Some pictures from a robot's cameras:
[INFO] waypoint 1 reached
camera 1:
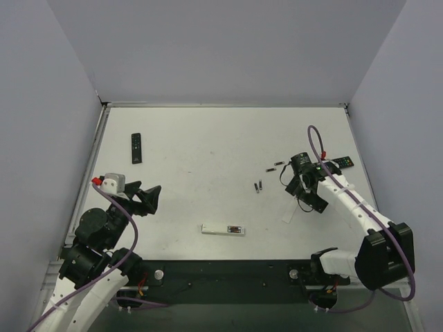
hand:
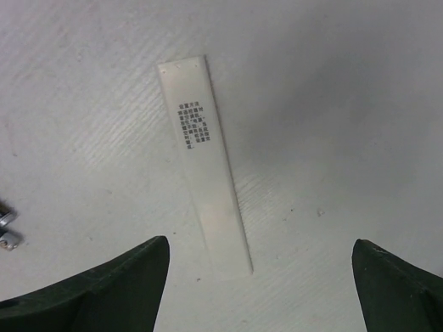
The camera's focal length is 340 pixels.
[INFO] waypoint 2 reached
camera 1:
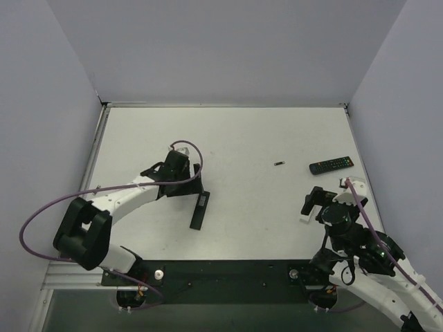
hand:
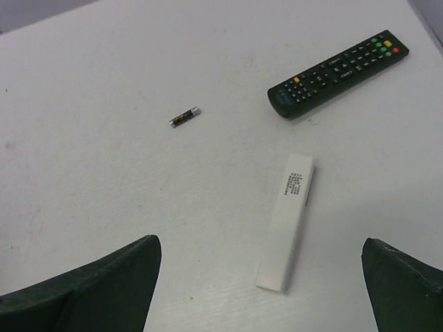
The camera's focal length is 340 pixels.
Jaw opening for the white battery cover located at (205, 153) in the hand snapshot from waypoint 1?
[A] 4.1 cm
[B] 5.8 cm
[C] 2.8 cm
[C]

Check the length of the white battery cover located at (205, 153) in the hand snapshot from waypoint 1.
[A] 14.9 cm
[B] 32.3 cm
[A]

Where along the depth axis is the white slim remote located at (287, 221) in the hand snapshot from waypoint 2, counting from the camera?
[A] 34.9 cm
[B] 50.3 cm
[A]

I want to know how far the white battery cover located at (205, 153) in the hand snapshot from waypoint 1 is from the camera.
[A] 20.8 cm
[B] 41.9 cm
[A]

